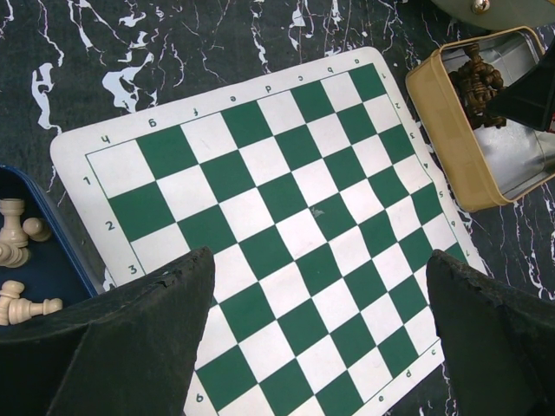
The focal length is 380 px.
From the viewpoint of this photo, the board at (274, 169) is 34cm away.
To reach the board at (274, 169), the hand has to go left.
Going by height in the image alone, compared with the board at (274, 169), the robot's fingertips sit lower.
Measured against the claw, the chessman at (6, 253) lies left.
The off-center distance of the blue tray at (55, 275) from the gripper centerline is 19cm left.
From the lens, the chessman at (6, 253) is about 22cm away.
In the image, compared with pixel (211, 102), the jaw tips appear lower.
